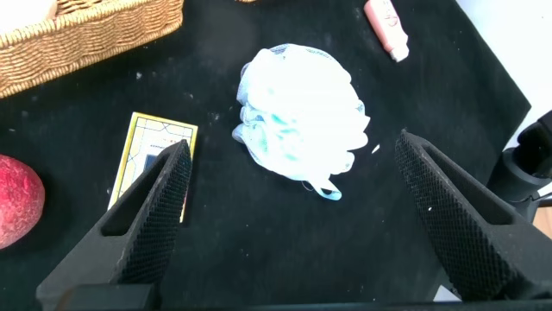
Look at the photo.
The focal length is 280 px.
[request] Please check if the blue bath pouf at x=301, y=112's width goes beyond 3 in.
[reply] Yes.
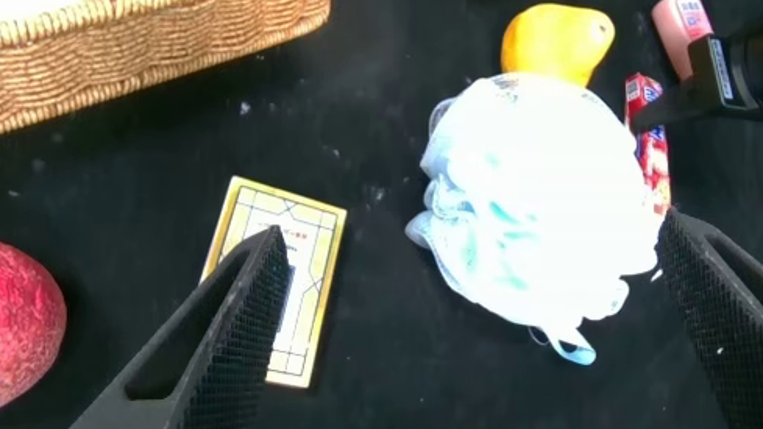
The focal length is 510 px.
[request] Please check if the blue bath puff at x=543, y=192's width goes beyond 10 in.
[reply] No.
